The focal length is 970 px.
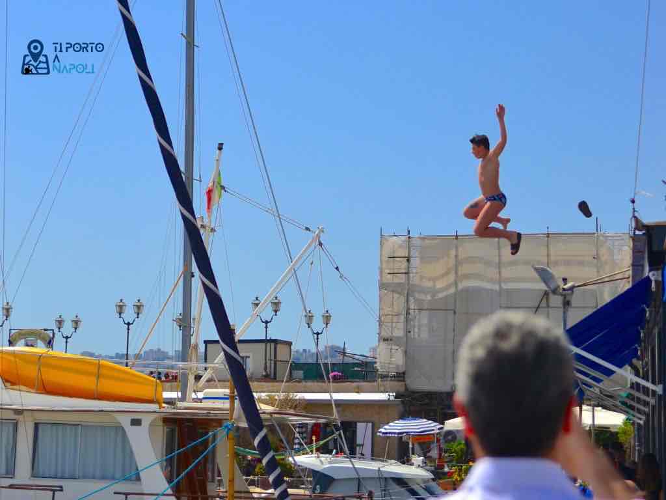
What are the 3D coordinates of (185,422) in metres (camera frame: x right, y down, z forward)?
(-2.36, 2.74, 15.49)

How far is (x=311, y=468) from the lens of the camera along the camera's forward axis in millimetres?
19453

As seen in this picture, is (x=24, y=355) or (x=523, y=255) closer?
(x=24, y=355)

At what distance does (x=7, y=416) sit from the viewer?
1520cm

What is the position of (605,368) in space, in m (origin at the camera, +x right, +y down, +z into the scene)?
(4.12, 1.79, 14.69)

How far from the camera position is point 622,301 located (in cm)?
1140

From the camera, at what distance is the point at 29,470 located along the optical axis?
49.3 ft

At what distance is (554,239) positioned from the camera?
1714 inches

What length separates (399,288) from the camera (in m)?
43.8

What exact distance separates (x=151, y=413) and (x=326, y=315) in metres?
26.3

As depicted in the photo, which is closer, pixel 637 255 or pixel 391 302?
pixel 637 255

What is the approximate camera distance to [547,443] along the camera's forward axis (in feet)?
6.88

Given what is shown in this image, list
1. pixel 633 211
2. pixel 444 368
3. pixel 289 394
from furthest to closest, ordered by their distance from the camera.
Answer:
1. pixel 444 368
2. pixel 289 394
3. pixel 633 211

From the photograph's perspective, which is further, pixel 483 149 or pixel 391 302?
pixel 391 302

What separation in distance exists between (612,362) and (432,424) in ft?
52.4

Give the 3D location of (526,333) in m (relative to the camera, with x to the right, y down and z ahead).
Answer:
(0.41, 0.17, 2.05)

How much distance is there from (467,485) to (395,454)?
34722 millimetres

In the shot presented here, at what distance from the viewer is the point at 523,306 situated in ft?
141

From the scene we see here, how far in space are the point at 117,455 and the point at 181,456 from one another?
116cm

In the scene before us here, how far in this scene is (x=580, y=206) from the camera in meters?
9.77

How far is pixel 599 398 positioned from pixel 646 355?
128 cm

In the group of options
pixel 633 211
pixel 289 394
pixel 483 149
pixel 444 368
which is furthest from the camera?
pixel 444 368

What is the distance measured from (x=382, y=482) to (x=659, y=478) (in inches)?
427
